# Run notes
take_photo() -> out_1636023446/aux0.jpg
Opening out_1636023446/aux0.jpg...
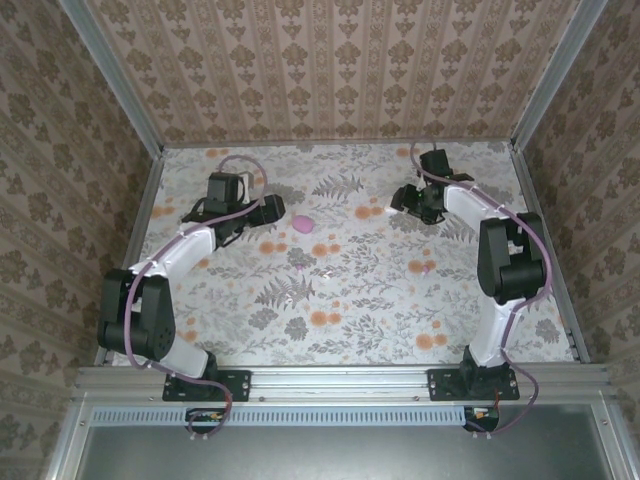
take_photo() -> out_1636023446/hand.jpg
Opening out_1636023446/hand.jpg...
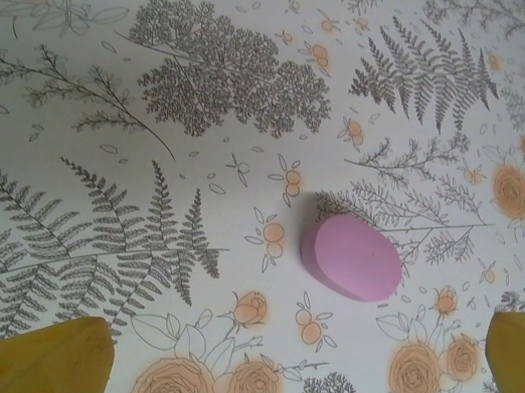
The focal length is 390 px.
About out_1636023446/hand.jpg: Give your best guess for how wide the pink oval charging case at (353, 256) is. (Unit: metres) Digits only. 0.041
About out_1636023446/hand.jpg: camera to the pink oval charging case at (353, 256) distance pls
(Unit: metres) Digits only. 0.218
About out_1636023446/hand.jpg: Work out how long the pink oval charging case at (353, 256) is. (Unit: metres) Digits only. 0.061
